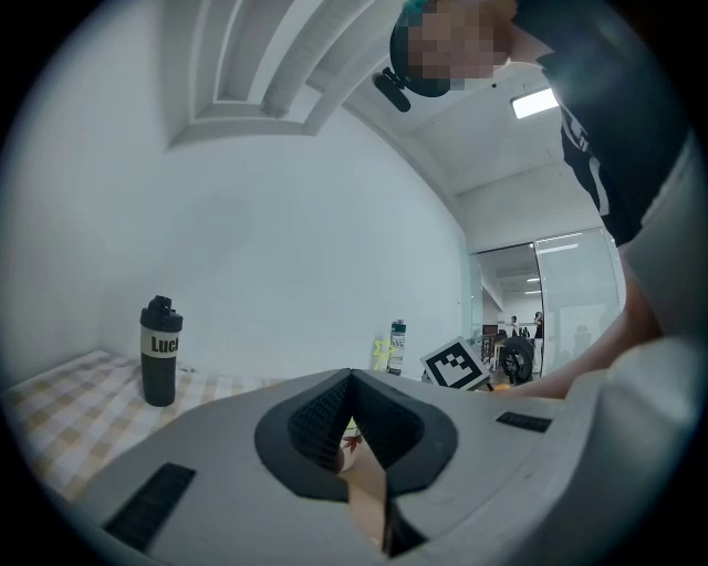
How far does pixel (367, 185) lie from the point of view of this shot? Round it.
I'd say 91 centimetres.

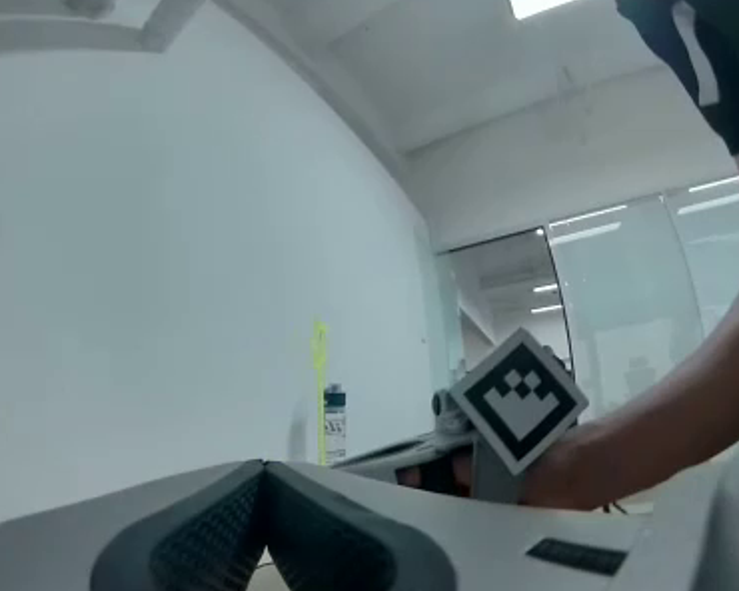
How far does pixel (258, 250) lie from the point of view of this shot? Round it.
I'd say 77 centimetres.

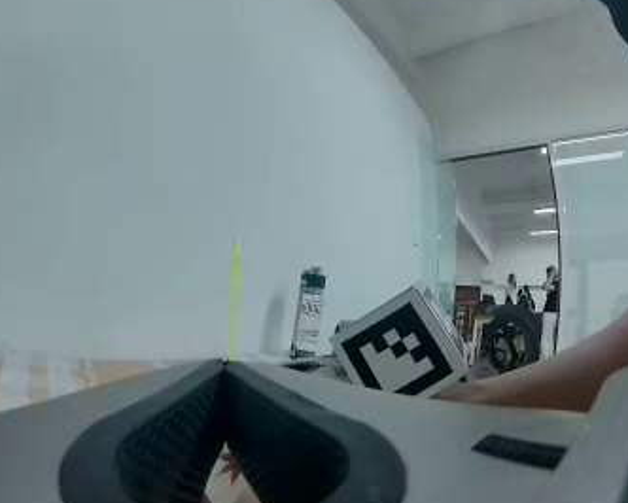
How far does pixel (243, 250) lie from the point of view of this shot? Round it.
I'd say 75 centimetres.

